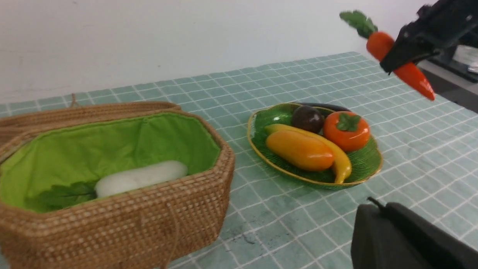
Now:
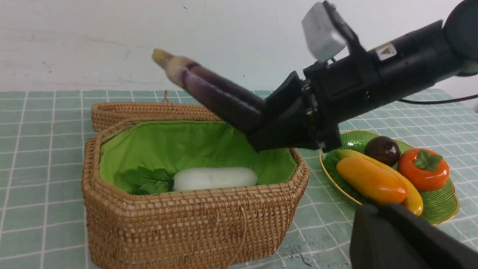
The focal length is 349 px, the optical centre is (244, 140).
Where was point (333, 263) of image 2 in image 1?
[276, 236]
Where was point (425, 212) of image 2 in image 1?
[354, 170]
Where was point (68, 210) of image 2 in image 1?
out of view
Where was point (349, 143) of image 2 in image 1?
[275, 117]
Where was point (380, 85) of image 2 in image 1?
moved
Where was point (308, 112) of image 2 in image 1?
moved
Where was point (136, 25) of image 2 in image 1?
[28, 27]
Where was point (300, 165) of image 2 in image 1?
[223, 149]
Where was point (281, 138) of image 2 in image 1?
moved
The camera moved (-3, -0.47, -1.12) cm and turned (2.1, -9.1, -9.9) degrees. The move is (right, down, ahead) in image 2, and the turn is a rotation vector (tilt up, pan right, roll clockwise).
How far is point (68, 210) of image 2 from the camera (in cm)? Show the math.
In image 1: out of view, so can't triangulate
Depth ≈ 48.6 cm
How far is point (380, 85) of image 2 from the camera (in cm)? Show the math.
In image 1: it moved, so can't triangulate
Depth ≈ 32.7 cm
